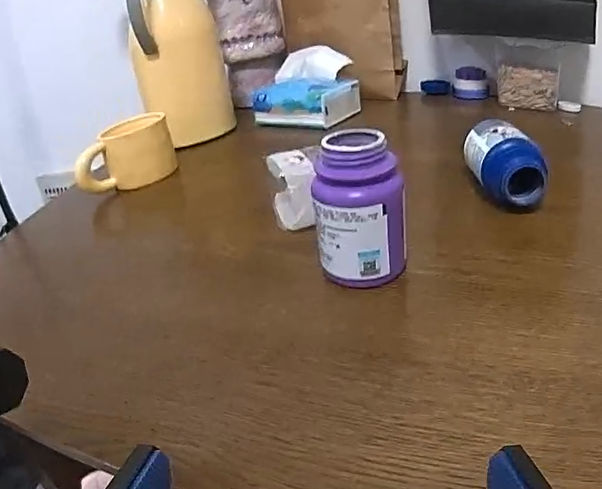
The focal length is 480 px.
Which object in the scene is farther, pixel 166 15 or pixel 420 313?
pixel 166 15

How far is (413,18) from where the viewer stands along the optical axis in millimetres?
771

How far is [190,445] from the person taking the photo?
0.235 m

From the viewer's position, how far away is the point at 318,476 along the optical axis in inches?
8.17

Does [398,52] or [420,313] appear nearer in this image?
[420,313]

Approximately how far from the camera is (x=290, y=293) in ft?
1.119

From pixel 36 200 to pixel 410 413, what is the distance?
156.7 centimetres

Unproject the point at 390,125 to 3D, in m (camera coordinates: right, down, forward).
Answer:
(0.124, -0.170, 0.657)

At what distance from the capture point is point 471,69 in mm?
749

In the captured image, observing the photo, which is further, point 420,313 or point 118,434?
point 420,313

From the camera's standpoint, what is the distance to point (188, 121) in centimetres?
68.7

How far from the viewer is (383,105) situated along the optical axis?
762 mm

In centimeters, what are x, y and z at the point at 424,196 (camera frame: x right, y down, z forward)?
(11.6, -4.7, 44.4)

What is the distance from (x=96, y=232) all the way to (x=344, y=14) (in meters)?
0.547

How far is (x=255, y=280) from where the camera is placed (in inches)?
14.23

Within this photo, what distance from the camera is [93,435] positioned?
0.249 meters

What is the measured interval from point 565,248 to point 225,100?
55.2 cm

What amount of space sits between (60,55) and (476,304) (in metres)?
1.247

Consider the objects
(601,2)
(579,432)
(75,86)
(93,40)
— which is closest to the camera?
(579,432)

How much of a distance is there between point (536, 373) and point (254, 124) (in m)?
0.620

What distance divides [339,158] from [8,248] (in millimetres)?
455

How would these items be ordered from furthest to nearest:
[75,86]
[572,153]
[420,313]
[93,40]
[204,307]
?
[75,86]
[93,40]
[572,153]
[204,307]
[420,313]

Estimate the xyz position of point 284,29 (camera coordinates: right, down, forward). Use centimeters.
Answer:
(-3.4, -40.2, 82.8)
